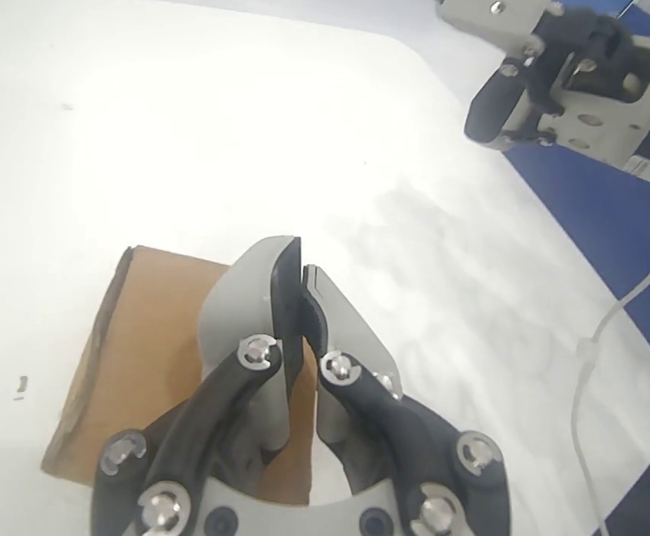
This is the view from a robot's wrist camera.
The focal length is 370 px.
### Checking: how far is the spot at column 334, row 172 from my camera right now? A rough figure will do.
Roughly 34 centimetres.

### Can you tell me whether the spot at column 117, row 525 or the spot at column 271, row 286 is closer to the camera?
The spot at column 117, row 525.

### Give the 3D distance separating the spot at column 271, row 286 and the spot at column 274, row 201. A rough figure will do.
I'd say 19 centimetres.

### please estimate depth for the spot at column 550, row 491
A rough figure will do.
25 centimetres.

